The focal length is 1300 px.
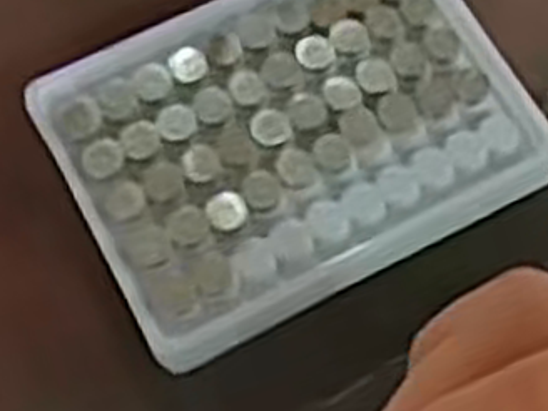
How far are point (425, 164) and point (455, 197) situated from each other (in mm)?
13

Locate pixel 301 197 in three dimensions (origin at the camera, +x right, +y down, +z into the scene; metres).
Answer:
(0.008, -0.002, 0.371)

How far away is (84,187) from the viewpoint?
374mm

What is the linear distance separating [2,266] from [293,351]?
0.294ft

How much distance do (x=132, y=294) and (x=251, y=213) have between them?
0.131 feet

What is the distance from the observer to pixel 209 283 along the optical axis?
36.2 cm

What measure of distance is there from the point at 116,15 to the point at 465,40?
11.6 centimetres

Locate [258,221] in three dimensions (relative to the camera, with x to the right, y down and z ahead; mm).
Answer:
(-4, 4, 369)

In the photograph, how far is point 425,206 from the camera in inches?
14.66

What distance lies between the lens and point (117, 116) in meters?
0.381

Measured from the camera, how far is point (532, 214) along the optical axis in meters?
0.391

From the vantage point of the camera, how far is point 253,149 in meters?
0.376

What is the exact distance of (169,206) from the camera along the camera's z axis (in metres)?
0.370

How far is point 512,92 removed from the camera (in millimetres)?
384

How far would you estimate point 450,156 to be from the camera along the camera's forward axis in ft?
1.239

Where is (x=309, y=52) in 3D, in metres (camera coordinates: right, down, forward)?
(0.011, -0.045, 0.386)

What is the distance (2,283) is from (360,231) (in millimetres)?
106
